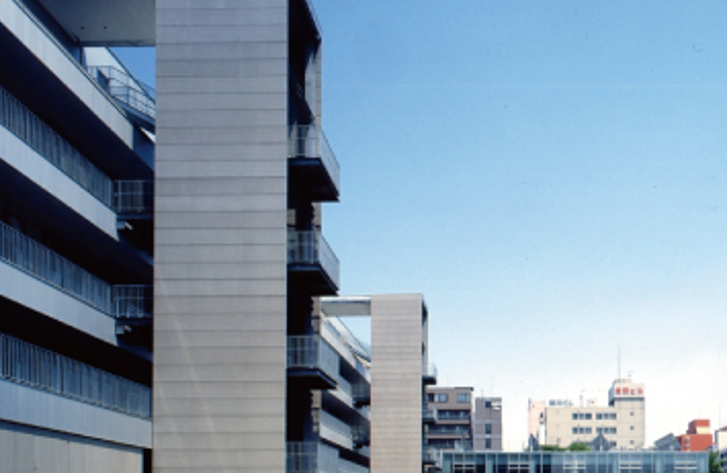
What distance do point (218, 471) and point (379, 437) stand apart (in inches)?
1854

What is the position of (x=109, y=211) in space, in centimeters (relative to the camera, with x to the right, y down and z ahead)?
(-823, -78, 3255)

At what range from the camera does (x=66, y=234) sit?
32.1 metres

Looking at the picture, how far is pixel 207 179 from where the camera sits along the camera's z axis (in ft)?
105

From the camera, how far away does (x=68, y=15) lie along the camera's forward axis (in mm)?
33437

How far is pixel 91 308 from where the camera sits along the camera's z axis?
31.2 meters

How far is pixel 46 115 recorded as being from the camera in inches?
1211

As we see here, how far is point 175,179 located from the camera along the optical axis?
32.0 meters

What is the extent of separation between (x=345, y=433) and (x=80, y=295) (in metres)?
34.1

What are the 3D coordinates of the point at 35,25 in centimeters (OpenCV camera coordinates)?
(-858, -551, 2657)

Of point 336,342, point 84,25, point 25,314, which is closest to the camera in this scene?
point 25,314

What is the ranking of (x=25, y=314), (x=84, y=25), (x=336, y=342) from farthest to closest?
(x=336, y=342), (x=84, y=25), (x=25, y=314)

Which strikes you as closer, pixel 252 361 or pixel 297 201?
pixel 252 361

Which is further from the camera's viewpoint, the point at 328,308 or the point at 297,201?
the point at 328,308

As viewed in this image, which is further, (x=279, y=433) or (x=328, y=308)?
(x=328, y=308)

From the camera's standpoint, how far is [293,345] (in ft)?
117

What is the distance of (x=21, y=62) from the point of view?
88.9ft

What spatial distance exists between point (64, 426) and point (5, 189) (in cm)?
676

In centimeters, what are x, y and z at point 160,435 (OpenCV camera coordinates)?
(-639, 626, 3125)

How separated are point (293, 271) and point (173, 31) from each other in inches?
345

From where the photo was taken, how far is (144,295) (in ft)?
114

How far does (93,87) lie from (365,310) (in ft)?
154

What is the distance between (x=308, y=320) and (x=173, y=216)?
819 centimetres
